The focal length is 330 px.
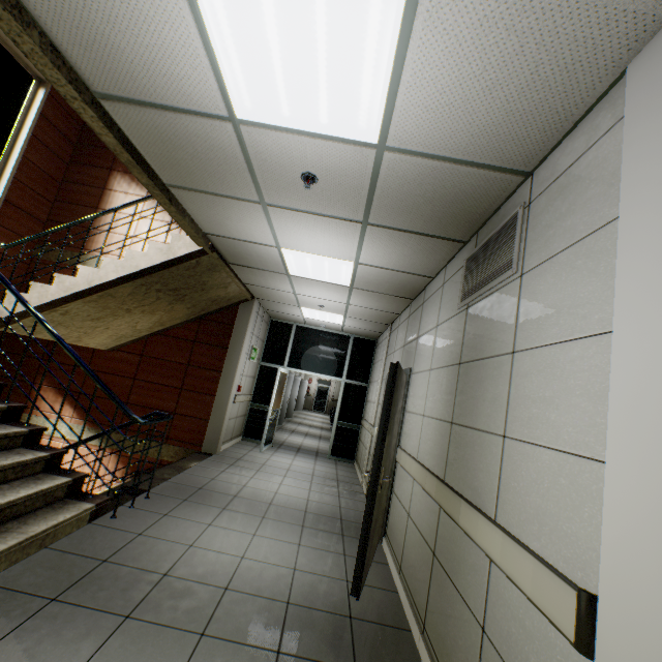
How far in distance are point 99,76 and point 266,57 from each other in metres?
1.18

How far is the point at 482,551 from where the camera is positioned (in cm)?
185

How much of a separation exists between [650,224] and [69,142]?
410 inches

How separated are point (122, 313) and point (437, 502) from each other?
5.45 metres

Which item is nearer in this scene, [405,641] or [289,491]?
[405,641]

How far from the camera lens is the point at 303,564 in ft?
10.5

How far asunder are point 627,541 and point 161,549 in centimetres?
337

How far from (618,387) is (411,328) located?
383 centimetres

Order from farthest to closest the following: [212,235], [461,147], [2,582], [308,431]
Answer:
[308,431]
[212,235]
[2,582]
[461,147]

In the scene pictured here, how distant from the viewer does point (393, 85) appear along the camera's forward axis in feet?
5.77

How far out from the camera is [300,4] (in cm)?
146

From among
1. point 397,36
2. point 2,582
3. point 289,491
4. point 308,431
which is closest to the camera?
point 397,36

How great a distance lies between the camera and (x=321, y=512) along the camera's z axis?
4.65m

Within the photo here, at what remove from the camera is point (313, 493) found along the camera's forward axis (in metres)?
5.40

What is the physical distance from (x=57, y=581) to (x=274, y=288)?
15.2ft

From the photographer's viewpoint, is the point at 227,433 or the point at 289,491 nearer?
the point at 289,491

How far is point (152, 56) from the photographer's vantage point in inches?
73.6

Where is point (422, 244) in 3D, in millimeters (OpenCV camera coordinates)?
(929, -877, 3359)

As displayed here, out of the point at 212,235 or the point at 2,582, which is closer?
the point at 2,582

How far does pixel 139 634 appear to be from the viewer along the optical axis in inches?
79.7

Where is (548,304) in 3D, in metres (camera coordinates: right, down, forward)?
(1.12, -0.14, 1.71)

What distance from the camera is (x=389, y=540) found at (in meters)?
3.81

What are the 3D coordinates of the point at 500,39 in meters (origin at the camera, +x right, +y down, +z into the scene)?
(0.74, -1.27, 1.44)
